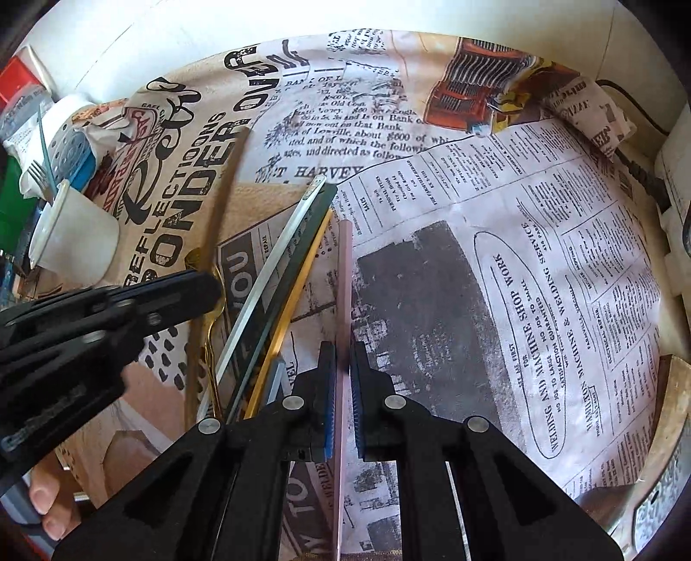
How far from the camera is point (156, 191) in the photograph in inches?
8.36

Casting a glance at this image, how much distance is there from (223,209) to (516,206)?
19.6 centimetres

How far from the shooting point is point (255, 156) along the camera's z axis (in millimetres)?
187

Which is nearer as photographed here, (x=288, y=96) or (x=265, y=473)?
(x=265, y=473)

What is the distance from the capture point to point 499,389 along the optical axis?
0.104 m

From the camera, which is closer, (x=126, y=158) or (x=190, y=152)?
(x=190, y=152)

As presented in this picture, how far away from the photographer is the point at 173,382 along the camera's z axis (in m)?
0.145

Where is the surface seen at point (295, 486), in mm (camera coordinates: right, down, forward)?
(-22, 107, 111)

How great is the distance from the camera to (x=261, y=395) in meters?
0.127

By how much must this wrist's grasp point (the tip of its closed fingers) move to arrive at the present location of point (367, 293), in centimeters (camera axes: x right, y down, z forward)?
(1.4, -3.2, 0.3)

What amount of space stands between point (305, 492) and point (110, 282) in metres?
0.250

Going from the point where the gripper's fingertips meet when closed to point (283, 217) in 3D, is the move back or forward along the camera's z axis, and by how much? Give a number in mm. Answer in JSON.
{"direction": "forward", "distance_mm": 31}

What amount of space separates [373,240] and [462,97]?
0.159 m

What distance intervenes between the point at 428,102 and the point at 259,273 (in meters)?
0.183

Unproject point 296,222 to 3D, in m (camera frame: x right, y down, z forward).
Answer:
(-0.024, -0.038, 0.154)

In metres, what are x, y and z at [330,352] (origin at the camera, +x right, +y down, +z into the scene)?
(-0.003, 0.028, 0.108)

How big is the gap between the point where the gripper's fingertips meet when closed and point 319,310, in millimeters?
27

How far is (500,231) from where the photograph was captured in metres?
0.126

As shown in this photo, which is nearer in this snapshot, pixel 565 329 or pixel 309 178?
pixel 565 329

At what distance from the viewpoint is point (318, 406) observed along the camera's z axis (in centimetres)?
7.7

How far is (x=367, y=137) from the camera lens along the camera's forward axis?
0.167m

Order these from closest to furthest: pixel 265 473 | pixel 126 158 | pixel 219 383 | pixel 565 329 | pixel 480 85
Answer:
pixel 265 473, pixel 565 329, pixel 219 383, pixel 480 85, pixel 126 158

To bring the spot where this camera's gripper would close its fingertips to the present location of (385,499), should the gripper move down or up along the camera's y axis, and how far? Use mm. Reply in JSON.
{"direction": "down", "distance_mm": 71}

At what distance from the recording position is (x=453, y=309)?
0.120 meters

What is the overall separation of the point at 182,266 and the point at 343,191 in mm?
125

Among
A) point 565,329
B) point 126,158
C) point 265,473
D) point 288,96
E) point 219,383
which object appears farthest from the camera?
point 126,158

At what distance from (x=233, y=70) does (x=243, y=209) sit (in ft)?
0.597
